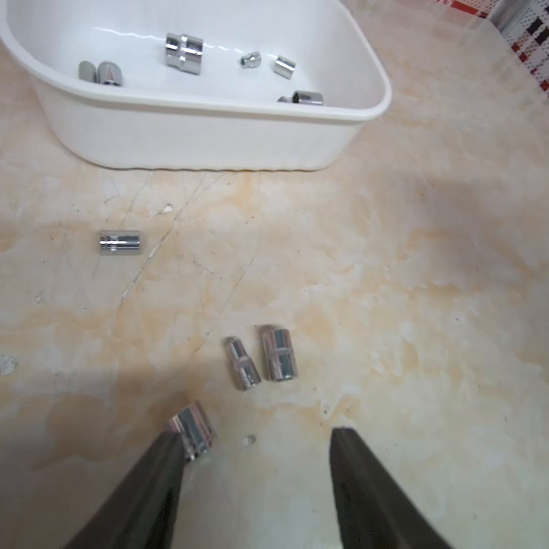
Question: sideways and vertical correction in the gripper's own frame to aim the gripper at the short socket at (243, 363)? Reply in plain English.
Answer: In the gripper's frame, pointing the fingers straight at the short socket at (243, 363) calls for a shift of 0.7 cm to the left and 3.0 cm down.

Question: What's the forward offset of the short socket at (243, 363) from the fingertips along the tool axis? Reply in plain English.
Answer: Only counting the approach direction, the short socket at (243, 363) is forward of the fingertip plane by 6.7 cm.

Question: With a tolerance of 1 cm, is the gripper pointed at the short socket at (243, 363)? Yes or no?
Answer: no

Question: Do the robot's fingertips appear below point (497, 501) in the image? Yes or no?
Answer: No.

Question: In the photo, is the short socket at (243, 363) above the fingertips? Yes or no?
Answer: Yes.

